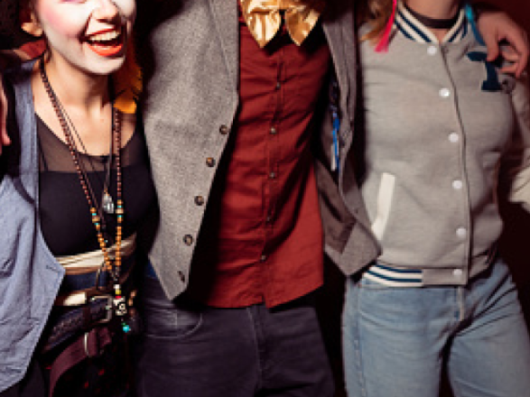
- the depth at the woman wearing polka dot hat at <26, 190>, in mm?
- Approximately 1090 millimeters
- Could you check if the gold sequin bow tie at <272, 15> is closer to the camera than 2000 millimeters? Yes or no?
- Yes
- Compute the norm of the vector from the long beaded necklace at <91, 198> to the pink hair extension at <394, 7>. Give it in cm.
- Approximately 64 centimeters
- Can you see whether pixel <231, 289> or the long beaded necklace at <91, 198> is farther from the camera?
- Pixel <231, 289>
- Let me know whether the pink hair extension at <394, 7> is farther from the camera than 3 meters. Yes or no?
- No
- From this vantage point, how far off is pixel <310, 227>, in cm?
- Approximately 139 centimeters
